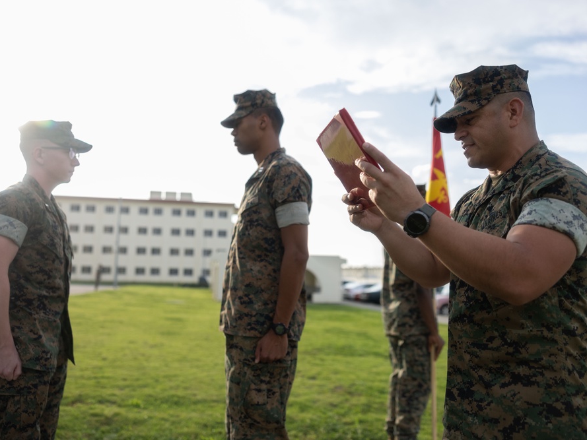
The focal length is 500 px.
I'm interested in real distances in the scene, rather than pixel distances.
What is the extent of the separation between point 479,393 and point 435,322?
290 cm

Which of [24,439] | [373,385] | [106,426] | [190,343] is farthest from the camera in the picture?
[190,343]

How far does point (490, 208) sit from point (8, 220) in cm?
231

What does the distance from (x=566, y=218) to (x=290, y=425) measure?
13.3 feet

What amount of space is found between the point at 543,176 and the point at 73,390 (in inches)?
237

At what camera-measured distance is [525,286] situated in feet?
4.55

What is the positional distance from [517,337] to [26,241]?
2426mm

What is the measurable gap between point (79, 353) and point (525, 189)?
873cm

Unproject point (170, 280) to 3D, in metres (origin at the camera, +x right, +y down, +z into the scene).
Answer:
(-17.00, 8.27, 69.10)

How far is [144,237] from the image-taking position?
228 ft

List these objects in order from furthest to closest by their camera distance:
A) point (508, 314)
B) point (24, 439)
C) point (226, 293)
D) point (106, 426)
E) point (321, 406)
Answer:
1. point (321, 406)
2. point (106, 426)
3. point (226, 293)
4. point (24, 439)
5. point (508, 314)

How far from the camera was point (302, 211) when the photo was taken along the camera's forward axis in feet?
9.50

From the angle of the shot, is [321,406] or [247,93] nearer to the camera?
[247,93]

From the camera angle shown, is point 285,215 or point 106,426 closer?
point 285,215

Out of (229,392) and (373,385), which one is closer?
(229,392)

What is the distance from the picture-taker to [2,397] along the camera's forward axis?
8.26 feet

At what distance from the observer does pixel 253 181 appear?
124 inches

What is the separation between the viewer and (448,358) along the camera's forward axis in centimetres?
181

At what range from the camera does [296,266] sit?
9.22ft

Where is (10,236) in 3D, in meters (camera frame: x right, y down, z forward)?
(-1.43, 0.08, 2.55)

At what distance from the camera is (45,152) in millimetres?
2948

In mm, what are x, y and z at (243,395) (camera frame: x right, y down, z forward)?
(-268, 949, 2711)

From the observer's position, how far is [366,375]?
7.63 metres
